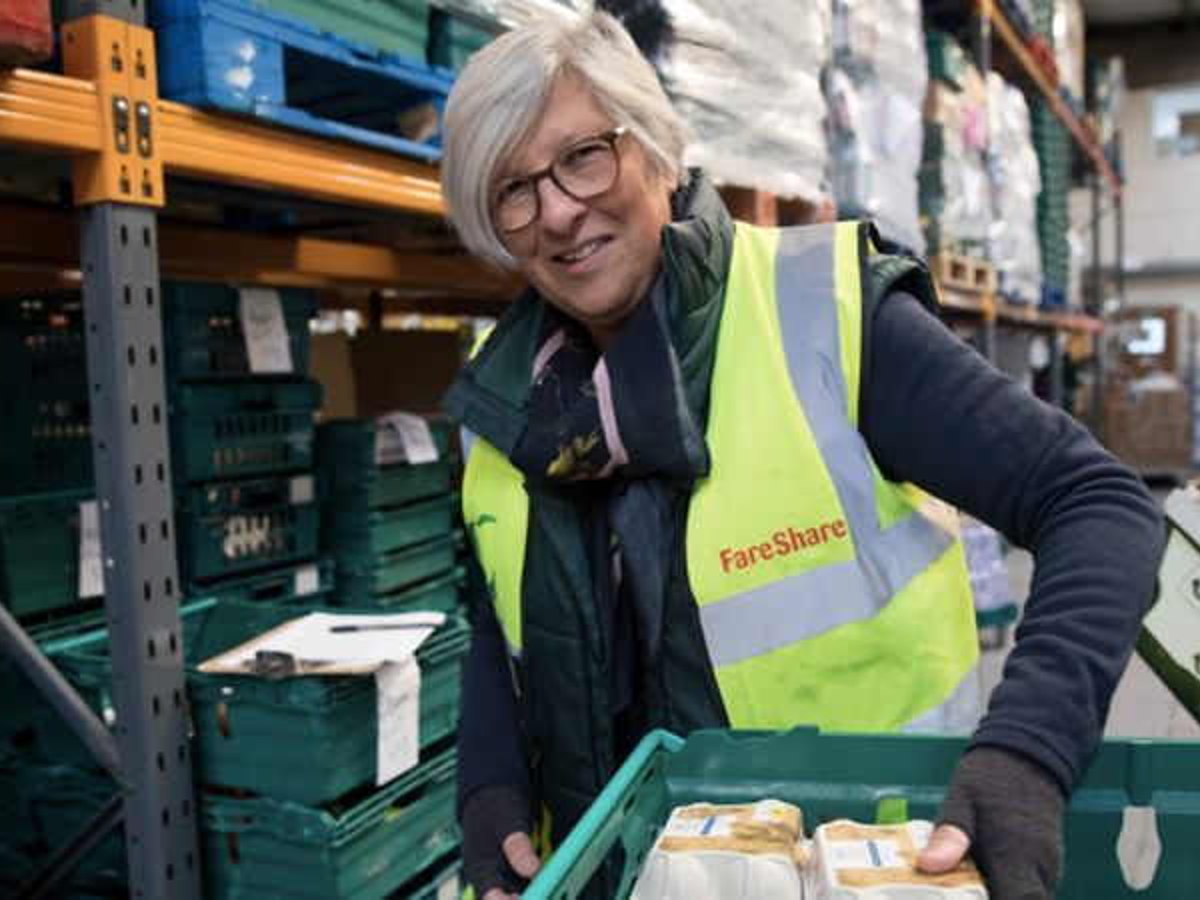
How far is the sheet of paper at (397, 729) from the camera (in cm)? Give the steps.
Edges: (397, 661), (397, 776)
Real size ≈ 22.3 cm
Apparent size = 776 - 661 = 115 px
Focal length ≈ 1120 px
Distance from the camera = focal length * real size / apparent size = 1120 * 22.3 / 115 = 217.2 cm
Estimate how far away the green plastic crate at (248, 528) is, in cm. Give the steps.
Edges: (176, 528), (321, 528)
Real size ≈ 37.5 cm
Apparent size = 321 - 176 = 145 px
Distance from the camera = focal length * real size / apparent size = 1120 * 37.5 / 145 = 289.7 cm
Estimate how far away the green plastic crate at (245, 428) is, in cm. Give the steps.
Edges: (169, 433), (316, 422)
Real size ≈ 37.7 cm
Apparent size = sqrt((316 - 169)^2 + (433 - 422)^2) = 147 px
Distance from the camera = focal length * real size / apparent size = 1120 * 37.7 / 147 = 287.2 cm
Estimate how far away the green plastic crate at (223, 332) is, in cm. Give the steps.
Edges: (161, 318), (316, 314)
Real size ≈ 38.4 cm
Apparent size = sqrt((316 - 161)^2 + (318 - 314)^2) = 155 px
Distance from the camera = focal length * real size / apparent size = 1120 * 38.4 / 155 = 277.5 cm
